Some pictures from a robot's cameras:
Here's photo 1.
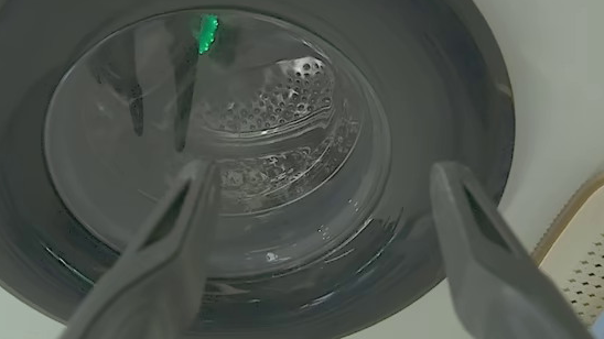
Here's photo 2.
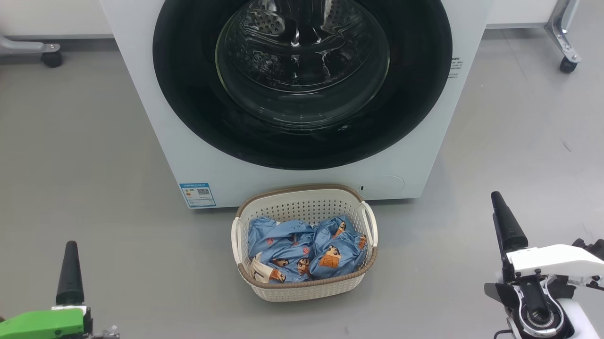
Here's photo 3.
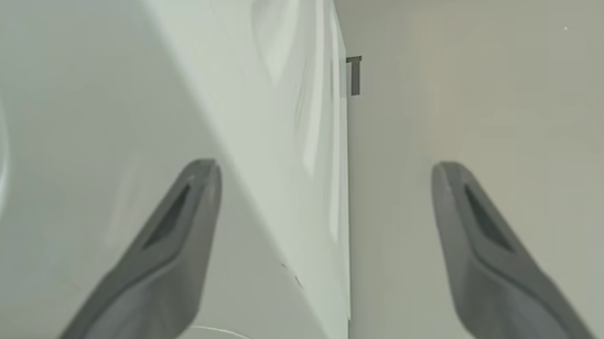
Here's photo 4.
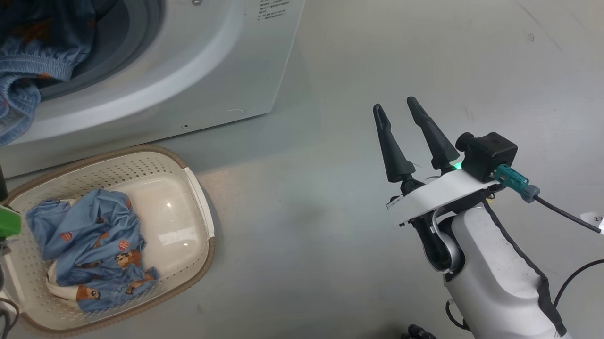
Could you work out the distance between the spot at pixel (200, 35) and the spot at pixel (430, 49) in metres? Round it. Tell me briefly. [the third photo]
Straight line: 0.52 m.

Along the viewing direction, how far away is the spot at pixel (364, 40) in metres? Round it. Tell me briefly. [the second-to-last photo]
It's roughly 0.74 m from the lens.

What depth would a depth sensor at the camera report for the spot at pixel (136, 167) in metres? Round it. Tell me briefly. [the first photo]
Somewhere near 0.46 m.

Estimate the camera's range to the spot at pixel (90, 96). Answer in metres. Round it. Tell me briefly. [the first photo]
0.41 m from the camera.

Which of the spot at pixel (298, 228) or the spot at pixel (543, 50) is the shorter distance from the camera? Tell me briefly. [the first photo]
The spot at pixel (543, 50) is closest.

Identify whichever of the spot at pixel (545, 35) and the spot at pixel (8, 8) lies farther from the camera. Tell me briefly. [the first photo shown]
The spot at pixel (545, 35) is the more distant one.

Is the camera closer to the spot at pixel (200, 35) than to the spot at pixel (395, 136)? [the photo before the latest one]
Yes

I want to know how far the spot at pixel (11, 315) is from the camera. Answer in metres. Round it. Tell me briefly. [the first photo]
Around 0.52 m.

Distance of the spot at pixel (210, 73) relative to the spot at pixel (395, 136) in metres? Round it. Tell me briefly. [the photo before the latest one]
Roughly 0.41 m.

